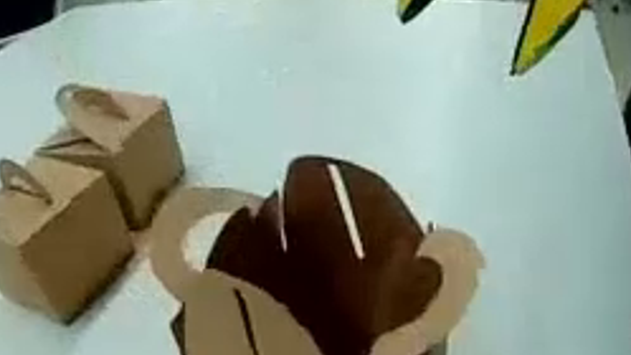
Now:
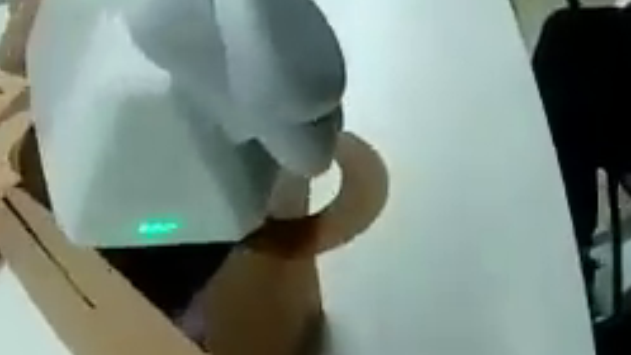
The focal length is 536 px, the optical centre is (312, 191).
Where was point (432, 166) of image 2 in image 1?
[535, 232]
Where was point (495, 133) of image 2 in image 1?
[593, 204]
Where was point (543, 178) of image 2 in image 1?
out of view
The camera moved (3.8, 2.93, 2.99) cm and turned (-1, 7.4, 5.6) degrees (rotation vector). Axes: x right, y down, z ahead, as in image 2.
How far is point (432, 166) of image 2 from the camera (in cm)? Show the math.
Match in image 1: (535, 232)
Lens distortion: too large to triangulate
Estimated depth ~ 39.0 cm
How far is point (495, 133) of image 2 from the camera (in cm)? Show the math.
Match in image 1: (593, 204)
Lens distortion: too large to triangulate
Estimated depth ~ 41.3 cm
